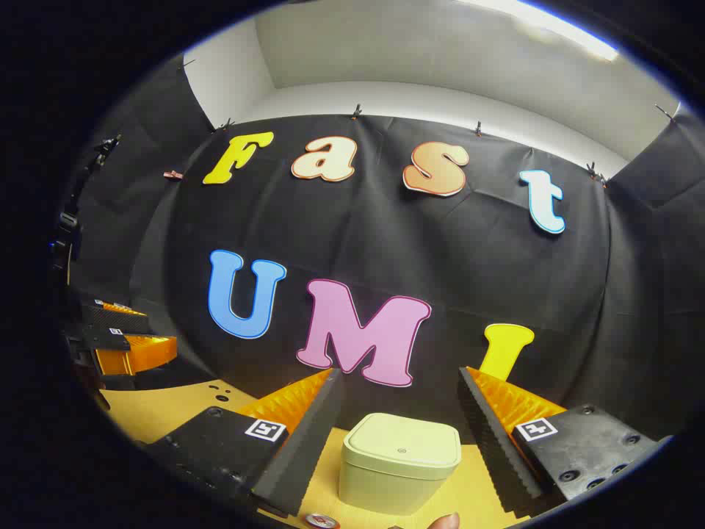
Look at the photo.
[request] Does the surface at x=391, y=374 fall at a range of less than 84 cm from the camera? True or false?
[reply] True.
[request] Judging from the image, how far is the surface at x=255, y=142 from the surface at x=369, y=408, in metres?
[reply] 1.212 m.
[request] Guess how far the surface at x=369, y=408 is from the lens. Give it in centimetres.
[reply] 60.5 cm.
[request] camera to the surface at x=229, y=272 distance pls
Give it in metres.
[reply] 0.706 m.
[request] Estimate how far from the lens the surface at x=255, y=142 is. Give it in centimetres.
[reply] 81.3 cm.
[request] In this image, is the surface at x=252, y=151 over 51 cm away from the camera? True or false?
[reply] True.
